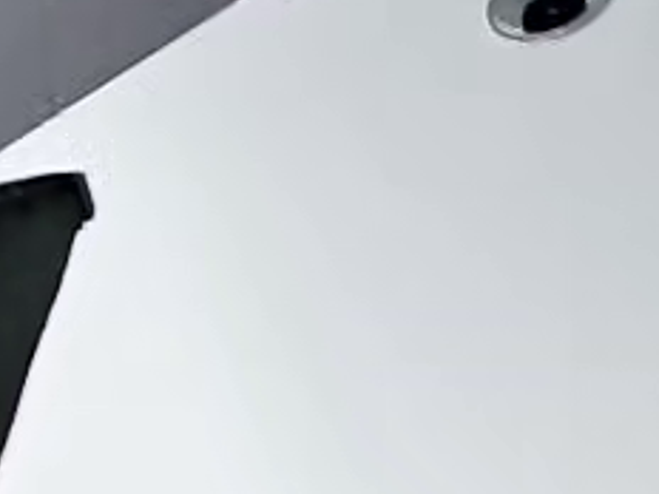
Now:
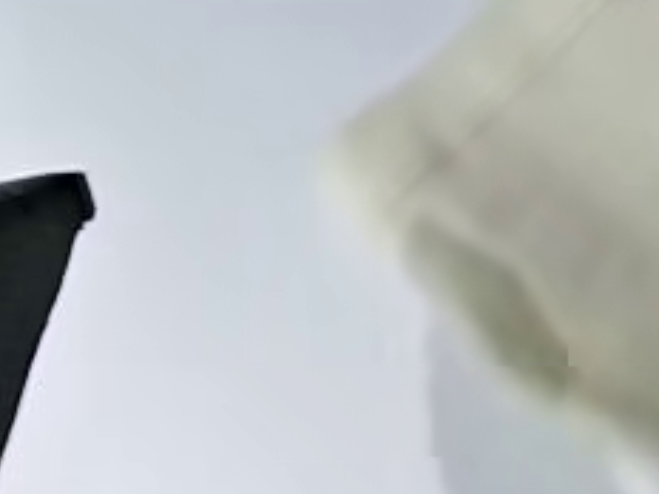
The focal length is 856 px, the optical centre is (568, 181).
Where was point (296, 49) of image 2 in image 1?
[430, 158]
